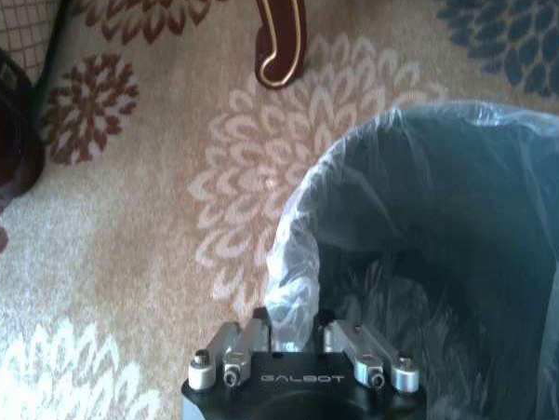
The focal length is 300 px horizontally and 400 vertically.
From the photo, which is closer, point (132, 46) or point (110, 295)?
point (110, 295)

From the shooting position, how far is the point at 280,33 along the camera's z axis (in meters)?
0.546

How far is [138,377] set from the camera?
420 mm

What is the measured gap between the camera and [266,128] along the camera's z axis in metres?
0.532

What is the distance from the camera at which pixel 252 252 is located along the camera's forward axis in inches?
18.01

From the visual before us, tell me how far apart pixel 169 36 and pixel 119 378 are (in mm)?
515

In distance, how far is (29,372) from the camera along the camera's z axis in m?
0.446

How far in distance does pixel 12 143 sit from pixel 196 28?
0.377m

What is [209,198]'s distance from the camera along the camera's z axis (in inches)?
19.78

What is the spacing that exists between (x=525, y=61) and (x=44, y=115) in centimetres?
90.4

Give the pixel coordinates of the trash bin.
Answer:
(459, 270)

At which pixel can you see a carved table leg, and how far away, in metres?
(281, 36), 0.549 metres

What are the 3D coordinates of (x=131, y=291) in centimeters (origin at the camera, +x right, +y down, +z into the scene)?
(-23.0, 9.5, 46.6)

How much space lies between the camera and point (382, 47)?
21.69 inches

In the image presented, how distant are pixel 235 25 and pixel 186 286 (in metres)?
0.417

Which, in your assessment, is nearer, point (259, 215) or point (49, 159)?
point (259, 215)

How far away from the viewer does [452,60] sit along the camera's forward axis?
0.516m

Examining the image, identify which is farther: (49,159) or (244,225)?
(49,159)

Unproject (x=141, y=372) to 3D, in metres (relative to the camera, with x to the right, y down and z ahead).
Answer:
(-0.195, 0.171, 0.422)
